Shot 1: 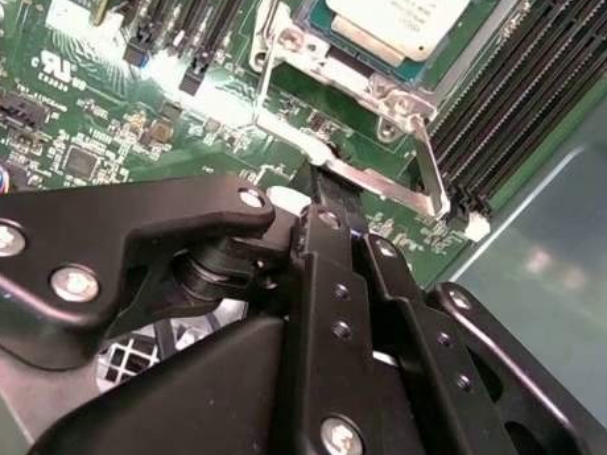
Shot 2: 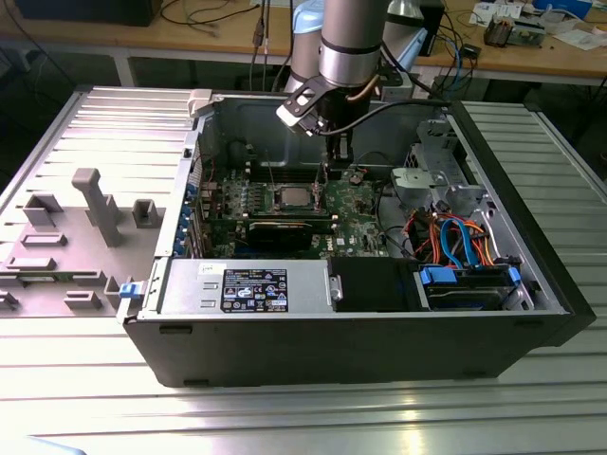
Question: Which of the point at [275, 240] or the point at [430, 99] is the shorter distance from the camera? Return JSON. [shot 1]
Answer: {"answer": "point at [275, 240]"}

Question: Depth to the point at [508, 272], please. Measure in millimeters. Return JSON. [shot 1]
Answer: {"answer_mm": 210}

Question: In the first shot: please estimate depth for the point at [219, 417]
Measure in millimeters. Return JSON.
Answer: {"answer_mm": 67}

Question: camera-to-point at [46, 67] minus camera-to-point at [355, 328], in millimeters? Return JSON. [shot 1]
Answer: {"answer_mm": 99}

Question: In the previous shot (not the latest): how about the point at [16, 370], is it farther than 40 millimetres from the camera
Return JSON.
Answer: {"answer": true}

